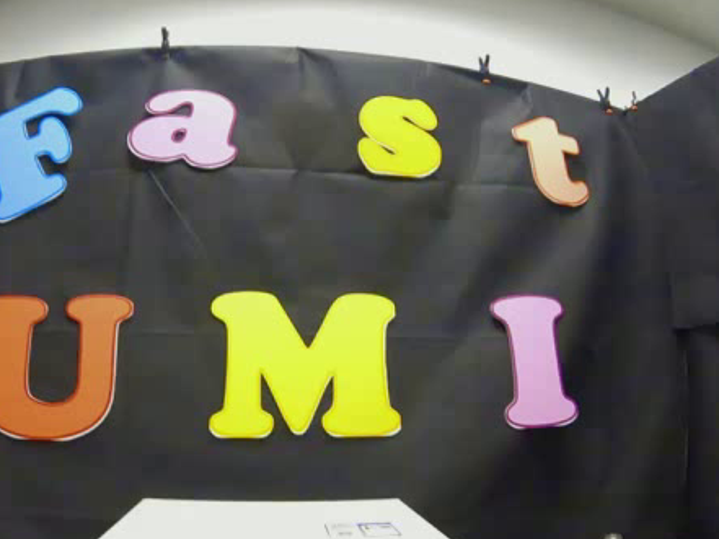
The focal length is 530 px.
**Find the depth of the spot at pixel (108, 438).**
Around 31.4 inches

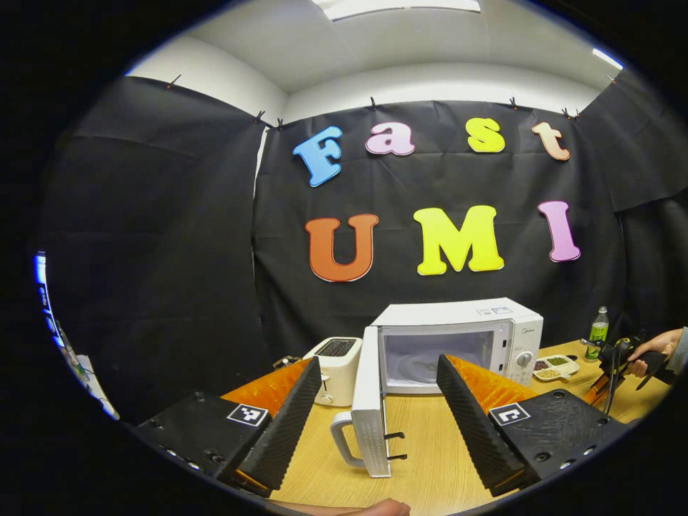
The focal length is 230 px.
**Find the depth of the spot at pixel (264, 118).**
Around 44.1 inches

